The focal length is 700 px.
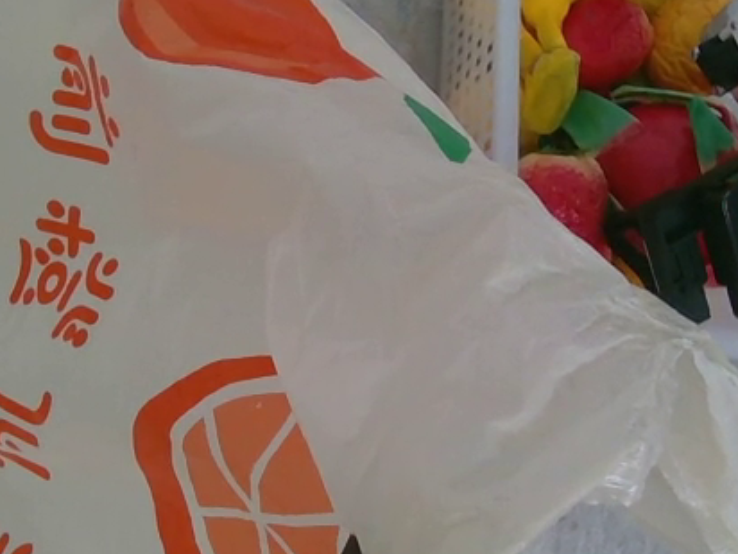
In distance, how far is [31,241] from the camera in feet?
0.700

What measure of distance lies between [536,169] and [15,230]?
9.46 inches

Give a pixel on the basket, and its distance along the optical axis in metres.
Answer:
(471, 4), 0.392 metres

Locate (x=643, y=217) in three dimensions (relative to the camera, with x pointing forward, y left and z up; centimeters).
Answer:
(30.8, -12.1, 2.6)

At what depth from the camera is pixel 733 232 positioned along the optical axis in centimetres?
29.0

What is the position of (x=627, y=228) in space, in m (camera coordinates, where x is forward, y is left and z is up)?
(0.332, -0.123, 0.023)

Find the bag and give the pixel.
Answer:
(77, 327)

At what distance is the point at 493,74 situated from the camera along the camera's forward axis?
348 mm

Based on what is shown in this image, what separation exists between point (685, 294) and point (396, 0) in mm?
245

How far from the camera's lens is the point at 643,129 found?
36.1 centimetres

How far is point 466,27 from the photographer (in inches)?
15.52

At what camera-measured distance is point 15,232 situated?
214 mm

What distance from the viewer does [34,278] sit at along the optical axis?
213 millimetres

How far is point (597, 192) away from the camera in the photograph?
0.350 metres

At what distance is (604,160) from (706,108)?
5.7 cm
